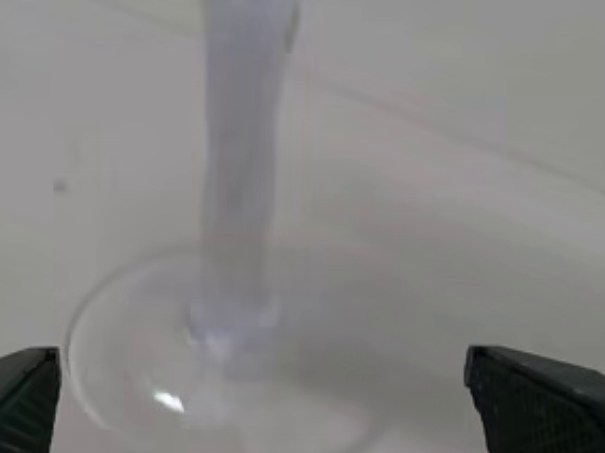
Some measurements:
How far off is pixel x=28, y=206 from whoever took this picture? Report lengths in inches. 8.5 in
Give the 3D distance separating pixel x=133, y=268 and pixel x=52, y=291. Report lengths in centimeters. 2.0 cm
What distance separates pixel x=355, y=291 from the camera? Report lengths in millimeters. 202 mm
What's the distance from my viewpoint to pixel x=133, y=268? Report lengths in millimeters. 201 mm
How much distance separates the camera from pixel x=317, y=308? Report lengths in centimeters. 19.7 cm
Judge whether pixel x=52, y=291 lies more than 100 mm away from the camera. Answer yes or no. Yes
